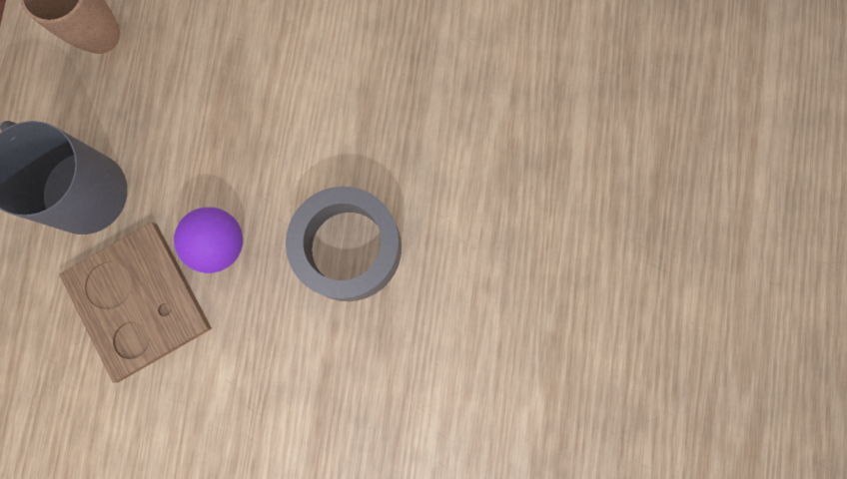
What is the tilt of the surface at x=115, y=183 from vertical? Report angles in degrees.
0°
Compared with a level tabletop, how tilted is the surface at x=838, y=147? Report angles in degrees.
0°
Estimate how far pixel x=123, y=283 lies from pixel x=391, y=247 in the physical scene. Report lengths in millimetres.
282 millimeters
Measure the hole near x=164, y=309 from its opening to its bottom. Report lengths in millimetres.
6 millimeters
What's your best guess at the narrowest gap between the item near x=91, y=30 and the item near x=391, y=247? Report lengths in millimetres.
279 millimeters
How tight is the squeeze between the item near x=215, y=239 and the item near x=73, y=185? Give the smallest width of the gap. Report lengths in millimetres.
78 millimeters
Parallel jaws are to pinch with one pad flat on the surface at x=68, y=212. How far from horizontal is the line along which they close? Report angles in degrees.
0°
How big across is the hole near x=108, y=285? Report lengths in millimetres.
49 millimeters
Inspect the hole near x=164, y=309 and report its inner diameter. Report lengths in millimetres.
14 millimeters
